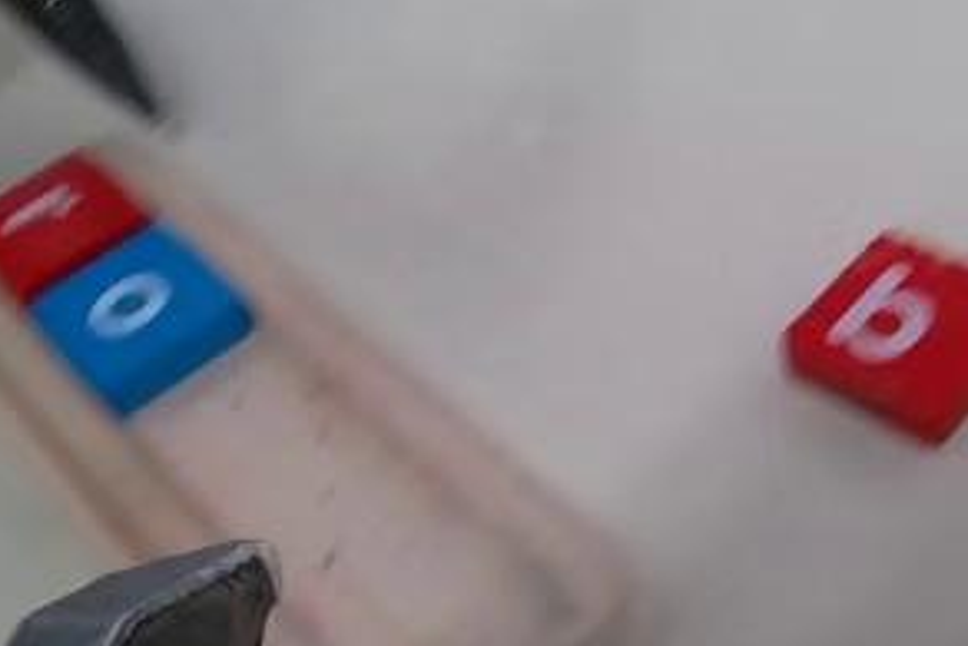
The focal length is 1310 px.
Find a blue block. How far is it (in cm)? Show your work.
Pixel: (144, 316)
Edge pixels: (72, 364), (210, 272)
Apparent size = sqrt((210 - 72)^2 + (364 - 272)^2) = 166 px
Actual size ≈ 2.9 cm
Distance from the camera = focal length * actual size / apparent size = 1310 * 2.9 / 166 = 22.9 cm
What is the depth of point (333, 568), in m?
0.199
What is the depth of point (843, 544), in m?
0.186
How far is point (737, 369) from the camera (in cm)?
20.7
